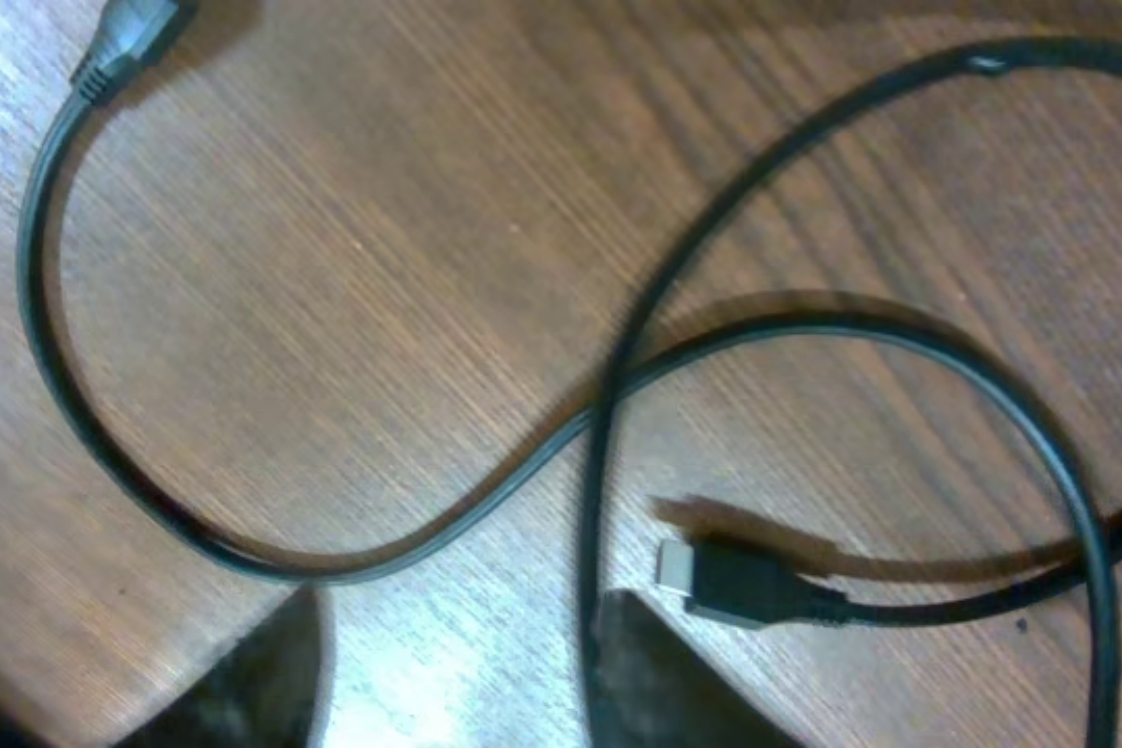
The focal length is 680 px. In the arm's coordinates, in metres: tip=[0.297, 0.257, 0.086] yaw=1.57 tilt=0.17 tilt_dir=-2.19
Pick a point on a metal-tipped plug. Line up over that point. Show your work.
Metal-tipped plug: pixel (711, 576)
Spot straight below the gripper: (521, 388)
Offset right in the picture ≈ 0.054 m
Offset up in the picture ≈ -0.049 m
Picture right, in the arm's axes = (cos(yaw), sin(yaw)) = (cos(1.57), sin(1.57)) = (0.001, 1.000)
Picture up, in the arm's axes = (-sin(yaw), cos(yaw)) = (-1.000, 0.001)
Move = offset right · picture right + offset up · picture up = 0.054 · (0.001, 1.000) + (-0.049) · (-1.000, 0.001) = (0.049, 0.054) m
Target = tip + move = (0.297, 0.257) + (0.049, 0.054) = (0.346, 0.311) m
Length of the move = √(0.049² + 0.054²) = 0.073 m
Lined up to begin with (within 0.02 m)? 0.073 ≥ 0.02, so no
